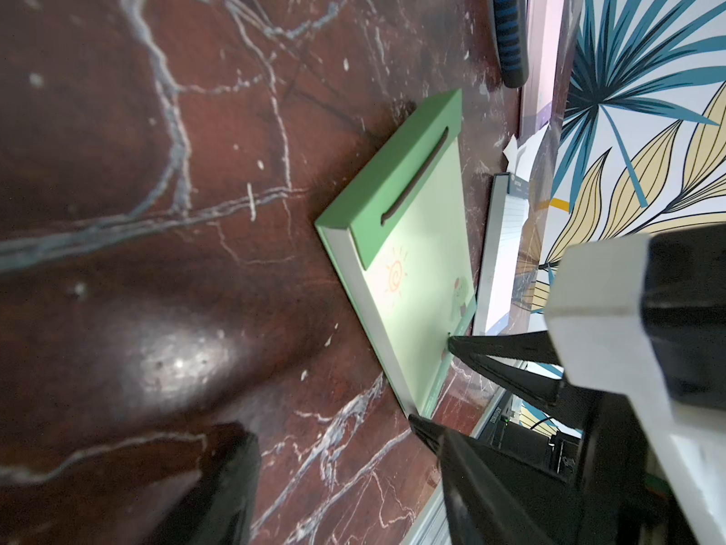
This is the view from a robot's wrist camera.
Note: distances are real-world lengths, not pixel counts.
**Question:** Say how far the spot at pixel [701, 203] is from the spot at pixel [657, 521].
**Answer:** 65.8cm or so.

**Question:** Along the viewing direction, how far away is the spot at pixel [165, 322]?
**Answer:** Somewhere near 6.9cm.

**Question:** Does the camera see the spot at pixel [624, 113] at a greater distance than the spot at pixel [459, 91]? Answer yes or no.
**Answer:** yes

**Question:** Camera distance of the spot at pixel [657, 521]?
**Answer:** That's 10.1cm.

